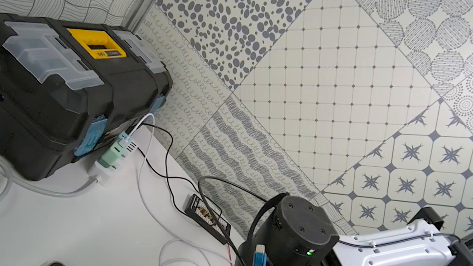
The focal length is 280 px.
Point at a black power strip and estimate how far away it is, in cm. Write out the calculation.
Position in the image: (197, 212)
Edge pixels: (187, 199), (228, 234)
Size in pixels = √((228 - 187)² + (234 - 199)²) = 54 px
Actual size ≈ 14.2 cm
Distance = focal length × actual size / size in pixels = 280 × 14.2 / 54 = 73.6 cm
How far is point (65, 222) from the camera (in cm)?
48.5
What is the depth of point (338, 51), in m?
0.674
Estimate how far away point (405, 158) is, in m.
0.694
